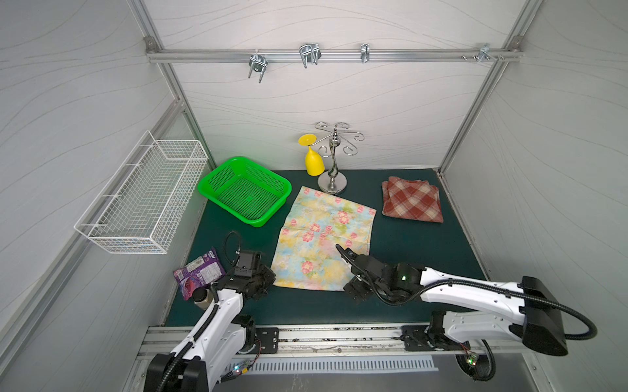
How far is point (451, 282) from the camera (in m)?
0.495
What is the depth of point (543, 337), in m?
0.418
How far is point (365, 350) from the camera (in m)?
0.742
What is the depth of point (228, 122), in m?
1.042
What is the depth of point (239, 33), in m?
0.789
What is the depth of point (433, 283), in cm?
52.1
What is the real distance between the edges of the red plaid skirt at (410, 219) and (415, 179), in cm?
21.5
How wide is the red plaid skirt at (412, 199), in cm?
26.2
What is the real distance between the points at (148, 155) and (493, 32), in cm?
119.8
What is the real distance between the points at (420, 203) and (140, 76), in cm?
115.0
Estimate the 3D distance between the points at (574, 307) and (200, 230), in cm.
114.1
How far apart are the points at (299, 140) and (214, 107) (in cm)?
38.6
